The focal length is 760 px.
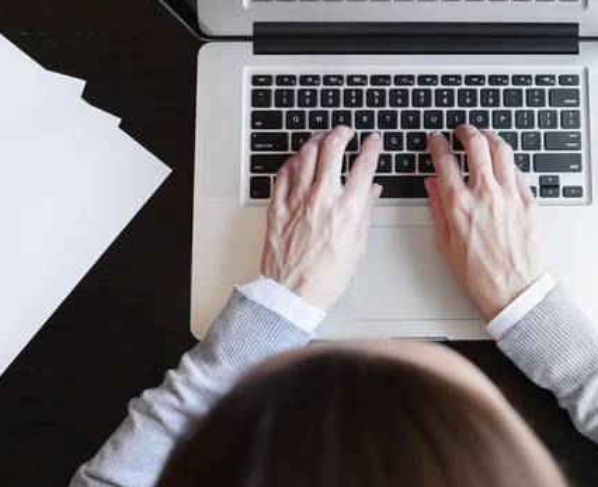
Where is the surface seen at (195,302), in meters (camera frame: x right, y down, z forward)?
(-0.10, 0.06, 0.71)

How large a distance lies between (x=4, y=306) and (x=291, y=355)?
1.30 feet

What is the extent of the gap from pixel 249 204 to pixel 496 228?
231 millimetres

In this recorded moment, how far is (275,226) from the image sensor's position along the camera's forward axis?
0.70m

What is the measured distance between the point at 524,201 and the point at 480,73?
13cm

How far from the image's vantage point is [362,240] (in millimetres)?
700

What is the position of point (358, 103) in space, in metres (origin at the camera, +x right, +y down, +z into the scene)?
(0.06, -0.13, 0.72)

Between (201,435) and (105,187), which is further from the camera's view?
(105,187)

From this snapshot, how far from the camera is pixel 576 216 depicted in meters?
0.70

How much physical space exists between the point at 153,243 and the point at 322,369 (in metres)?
0.35

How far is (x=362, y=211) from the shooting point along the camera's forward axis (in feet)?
2.30

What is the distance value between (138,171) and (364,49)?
0.81 ft

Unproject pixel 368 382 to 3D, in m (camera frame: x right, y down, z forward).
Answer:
(0.04, 0.08, 0.41)

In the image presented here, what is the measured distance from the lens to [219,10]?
69 centimetres

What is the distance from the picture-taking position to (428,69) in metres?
0.72

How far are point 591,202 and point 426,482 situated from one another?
1.36ft

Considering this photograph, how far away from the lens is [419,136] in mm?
713

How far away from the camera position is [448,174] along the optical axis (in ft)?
2.27

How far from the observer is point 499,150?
0.69m

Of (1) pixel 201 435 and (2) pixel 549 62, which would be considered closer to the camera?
(1) pixel 201 435
